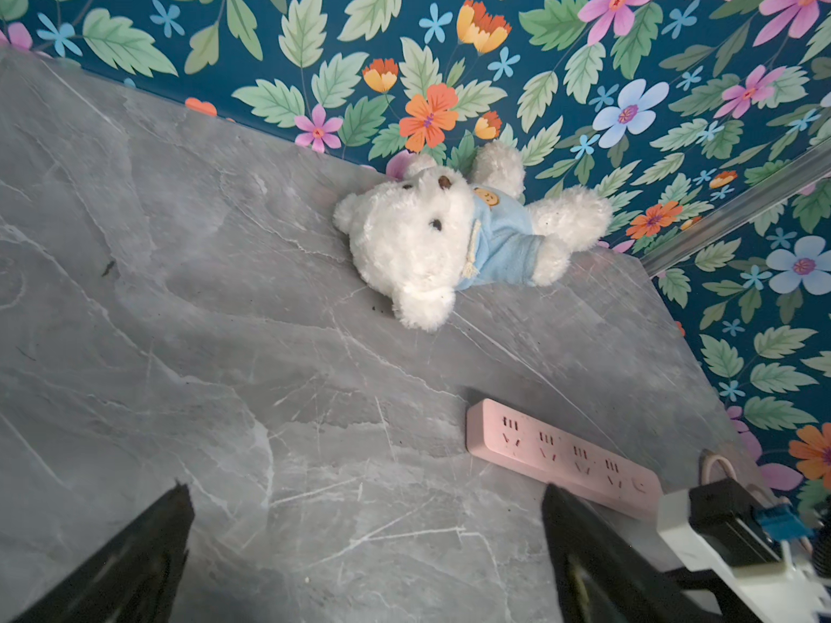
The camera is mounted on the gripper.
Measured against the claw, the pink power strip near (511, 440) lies right.
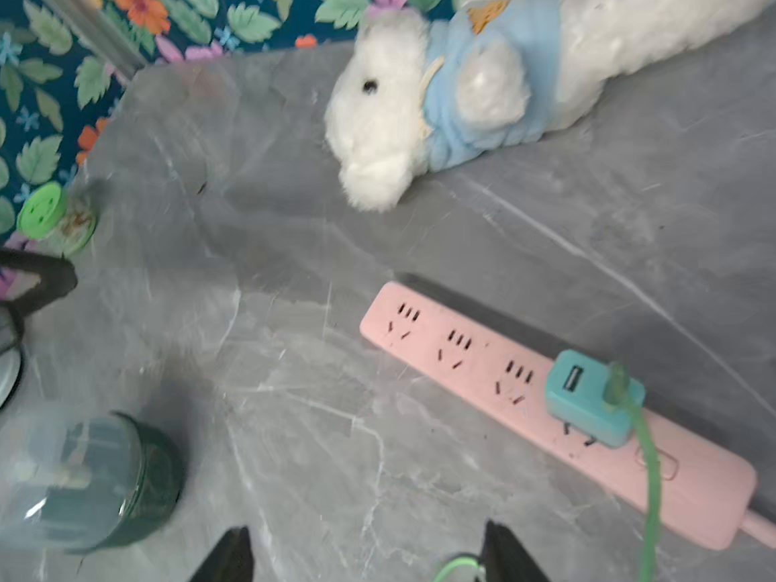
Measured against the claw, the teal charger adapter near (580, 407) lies right.
